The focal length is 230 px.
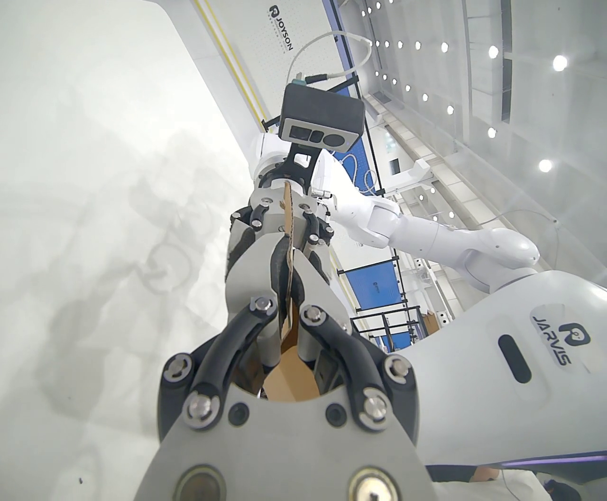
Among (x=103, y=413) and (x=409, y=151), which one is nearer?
(x=103, y=413)

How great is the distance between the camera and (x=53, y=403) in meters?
0.153

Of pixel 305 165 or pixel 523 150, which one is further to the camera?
pixel 523 150

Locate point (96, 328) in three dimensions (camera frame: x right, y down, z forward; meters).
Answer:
(-0.176, 0.067, 0.198)

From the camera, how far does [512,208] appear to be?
3888mm

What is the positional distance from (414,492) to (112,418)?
0.252m

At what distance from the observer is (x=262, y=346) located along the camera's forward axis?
0.289ft

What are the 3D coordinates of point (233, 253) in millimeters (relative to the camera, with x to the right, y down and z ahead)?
(-49, -1, 195)

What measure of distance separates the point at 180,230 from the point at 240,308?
0.900 ft

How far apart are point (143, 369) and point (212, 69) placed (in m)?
2.592

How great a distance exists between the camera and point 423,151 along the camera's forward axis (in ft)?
18.199

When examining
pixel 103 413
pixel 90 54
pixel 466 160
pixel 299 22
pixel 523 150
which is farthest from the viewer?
pixel 466 160

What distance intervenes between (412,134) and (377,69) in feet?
6.613

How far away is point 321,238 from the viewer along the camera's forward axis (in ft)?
0.736

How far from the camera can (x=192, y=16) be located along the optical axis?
6.100 feet

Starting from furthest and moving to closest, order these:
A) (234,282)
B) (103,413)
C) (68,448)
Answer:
(103,413)
(68,448)
(234,282)

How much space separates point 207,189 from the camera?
41.7cm

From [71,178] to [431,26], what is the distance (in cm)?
645.9

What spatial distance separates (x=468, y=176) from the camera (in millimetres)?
4731

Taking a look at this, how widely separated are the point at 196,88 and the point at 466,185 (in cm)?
607.0

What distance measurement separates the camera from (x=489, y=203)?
4.364 m

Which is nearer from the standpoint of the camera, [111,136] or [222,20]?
[111,136]

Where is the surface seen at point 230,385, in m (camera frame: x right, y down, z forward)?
(-0.018, 0.038, 0.065)
